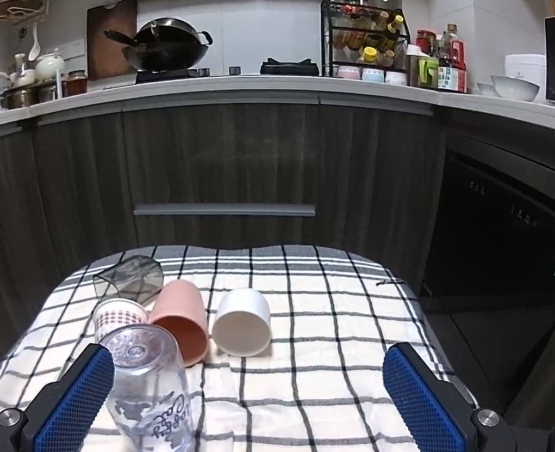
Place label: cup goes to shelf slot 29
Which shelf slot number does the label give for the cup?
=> Slot 29
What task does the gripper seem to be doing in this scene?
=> Handling or sorting cups
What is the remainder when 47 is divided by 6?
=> The remainder is 5.
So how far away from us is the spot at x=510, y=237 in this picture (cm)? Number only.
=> 63.0
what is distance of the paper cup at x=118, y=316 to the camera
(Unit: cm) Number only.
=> 33.5
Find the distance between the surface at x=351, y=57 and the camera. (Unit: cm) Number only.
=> 131.2
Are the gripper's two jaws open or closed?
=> Open
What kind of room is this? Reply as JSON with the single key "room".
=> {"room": "kitchen"}
